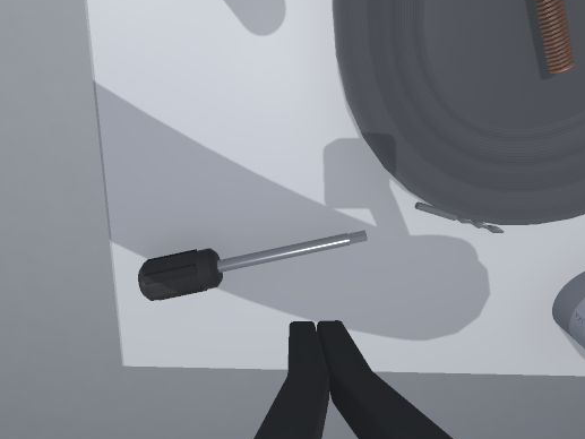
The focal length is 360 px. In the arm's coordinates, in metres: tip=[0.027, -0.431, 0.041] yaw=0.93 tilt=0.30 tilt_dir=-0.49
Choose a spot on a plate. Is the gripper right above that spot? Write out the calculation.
Plate: at (488, 78)
Going straight down, the gripper lands at: (287, 215)
Error right in the image ≈ 0.099 m
Error up in the image ≈ 0.071 m
Image right, in the arm's axes = (cos(yaw), sin(yaw)) = (cos(0.93), sin(0.93)) = (0.598, 0.802)
Image up, in the arm's axes = (-sin(yaw), cos(yaw)) = (-0.802, 0.598)
Move = error right · image right + error up · image up = 0.099 · (0.598, 0.802) + 0.071 · (-0.802, 0.598) = (0.002, 0.122) m
Target = tip + move = (0.027, -0.431) + (0.002, 0.122) = (0.029, -0.309) m
Distance to move = √(0.002² + 0.122²) = 0.122 m
Lined up (within 0.02 m)? 0.122 ≥ 0.02, so no
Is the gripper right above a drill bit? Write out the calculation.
Drill bit: at (448, 216)
Going straight down, the gripper lands at: (287, 215)
Error right in the image ≈ 0.092 m
Error up in the image ≈ -0.003 m
Image right, in the arm's axes = (cos(yaw), sin(yaw)) = (cos(0.93), sin(0.93)) = (0.598, 0.802)
Image up, in the arm's axes = (-sin(yaw), cos(yaw)) = (-0.802, 0.598)
Move = error right · image right + error up · image up = 0.092 · (0.598, 0.802) + (-0.003) · (-0.802, 0.598) = (0.057, 0.072) m
Target = tip + move = (0.027, -0.431) + (0.057, 0.072) = (0.084, -0.359) m
Distance to move = √(0.057² + 0.072²) = 0.092 m
Lined up (within 0.02 m)? 0.092 ≥ 0.02, so no
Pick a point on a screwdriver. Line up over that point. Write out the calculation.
Screwdriver: at (209, 268)
Going straight down, the gripper lands at: (287, 215)
Error right in the image ≈ -0.044 m
Error up in the image ≈ -0.019 m
Image right, in the arm's axes = (cos(yaw), sin(yaw)) = (cos(0.93), sin(0.93)) = (0.598, 0.802)
Image up, in the arm's axes = (-sin(yaw), cos(yaw)) = (-0.802, 0.598)
Move = error right · image right + error up · image up = -0.044 · (0.598, 0.802) + (-0.019) · (-0.802, 0.598) = (-0.011, -0.047) m
Target = tip + move = (0.027, -0.431) + (-0.011, -0.047) = (0.016, -0.478) m
Distance to move = √((-0.011)² + (-0.047)²) = 0.048 m
Already lined up (within 0.02 m)? 0.048 ≥ 0.02, so no
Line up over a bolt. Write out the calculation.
Bolt: at (550, 8)
Going straight down, the gripper lands at: (287, 215)
Error right in the image ≈ 0.112 m
Error up in the image ≈ 0.099 m
Image right, in the arm's axes = (cos(yaw), sin(yaw)) = (cos(0.93), sin(0.93)) = (0.598, 0.802)
Image up, in the arm's axes = (-sin(yaw), cos(yaw)) = (-0.802, 0.598)
Move = error right · image right + error up · image up = 0.112 · (0.598, 0.802) + 0.099 · (-0.802, 0.598) = (-0.012, 0.149) m
Target = tip + move = (0.027, -0.431) + (-0.012, 0.149) = (0.015, -0.282) m
Distance to move = √((-0.012)² + 0.149²) = 0.149 m
Already lined up (within 0.02 m)? 0.149 ≥ 0.02, so no
